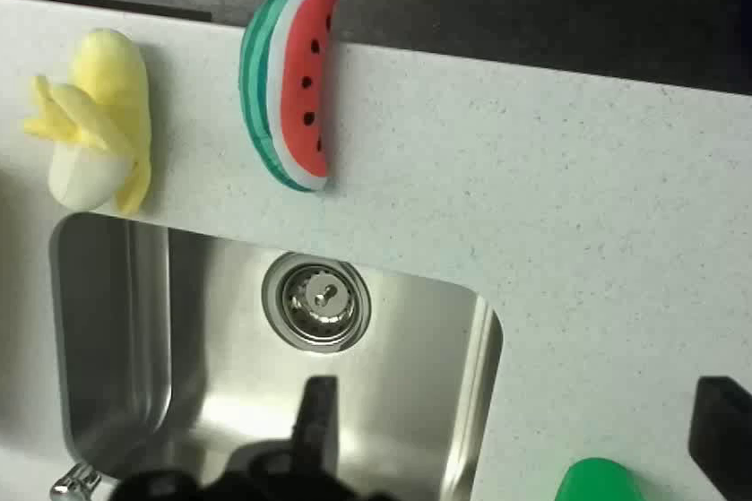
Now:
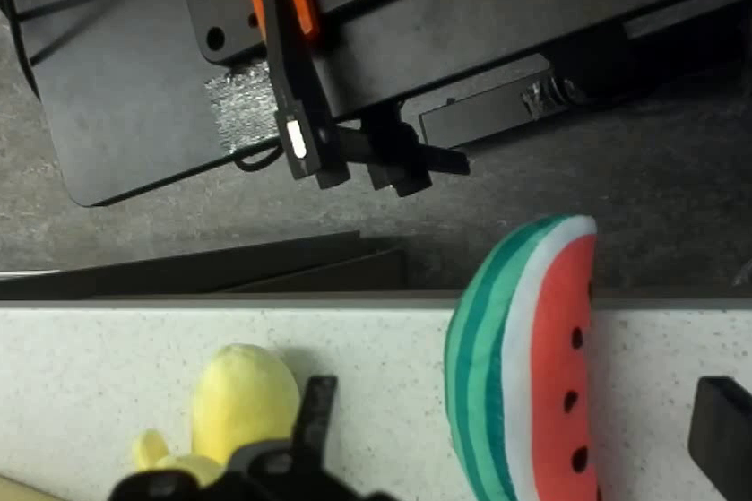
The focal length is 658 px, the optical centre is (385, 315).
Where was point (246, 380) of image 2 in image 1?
[112, 50]
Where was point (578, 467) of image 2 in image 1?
[307, 122]
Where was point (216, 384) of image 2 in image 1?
[90, 50]
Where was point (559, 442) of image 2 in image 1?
[297, 105]
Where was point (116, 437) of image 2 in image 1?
[3, 100]
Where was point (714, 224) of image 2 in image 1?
hidden
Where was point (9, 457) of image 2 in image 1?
out of view
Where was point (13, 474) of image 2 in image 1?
out of view
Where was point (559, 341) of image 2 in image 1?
[303, 44]
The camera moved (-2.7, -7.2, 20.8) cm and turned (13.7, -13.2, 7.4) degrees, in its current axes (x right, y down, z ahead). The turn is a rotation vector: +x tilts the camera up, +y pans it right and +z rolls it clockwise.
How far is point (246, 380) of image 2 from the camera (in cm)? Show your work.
Match in image 1: (112, 50)
Lens distortion: small
Corrected for the turn = (112, 50) rotated by (-13.7, 13.2, -7.4) degrees = (269, 254)
Disparity in y = 254 − 380 = -126 px
Pixels from centre = 254 − 315 = -61 px
Depth = (focal length × move down − pixels from centre × move ahead) / disparity = (658 × (-7.2) − (-61) × 20.8) / (-126) = (-4737.6 − (-1268.8)) / (-126) = -3468.8 / (-126) = 27.5 cm
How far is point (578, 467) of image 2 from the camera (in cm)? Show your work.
Match in image 1: (307, 122)
Lens distortion: small
Corrected for the turn = (307, 122) rotated by (-13.7, 13.2, -7.4) degrees = (446, 287)
Disparity in y = 287 − 467 = -180 px
Pixels from centre = 287 − 315 = -28 px
Depth = (focal length × move down − pixels from centre × move ahead) / disparity = (658 × (-7.2) − (-28) × 20.8) / (-180) = (-4737.6 − (-582.4)) / (-180) = -4155.2 / (-180) = 23.1 cm
